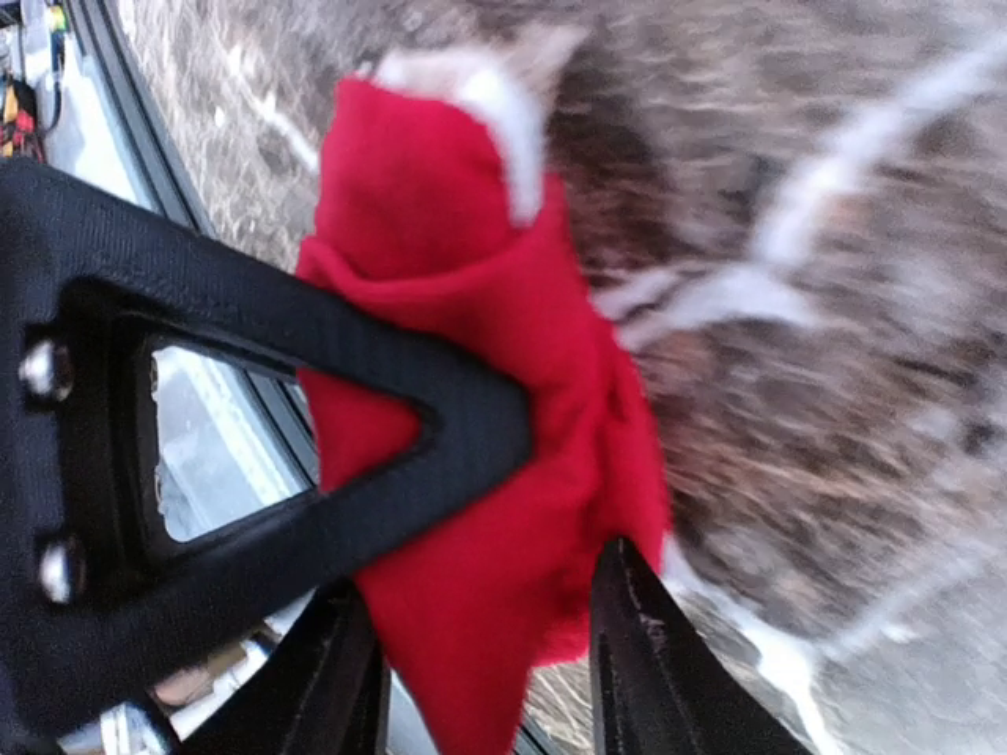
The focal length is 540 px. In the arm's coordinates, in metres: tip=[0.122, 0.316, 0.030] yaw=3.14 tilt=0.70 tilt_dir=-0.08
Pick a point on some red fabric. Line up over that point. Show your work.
Red fabric: at (480, 601)
Spot straight below the gripper: (566, 577)
Error right in the picture: about 0.006 m, ignoring height (the point only appears left of the landing spot because of the viewpoint)
Error up in the picture: about 0.025 m, ignoring height (the point only appears below the landing spot because of the viewpoint)
Picture right, in the arm's axes = (cos(yaw), sin(yaw)) = (cos(3.14), sin(3.14)) = (-1.000, 0.002)
Picture up, in the arm's axes = (-sin(yaw), cos(yaw)) = (-0.002, -1.000)
Move = error right * picture right + error up * picture up = 0.006 * (-1.000, 0.002) + 0.025 * (-0.002, -1.000) = (-0.006, -0.025) m
Goal = tip + move = (0.122, 0.316) + (-0.006, -0.025) = (0.116, 0.291) m
Length of the move = sqrt((-0.006)^2 + (-0.025)^2) = 0.026 m
Lined up already (within 0.02 m)? 0.026 >= 0.02, so no
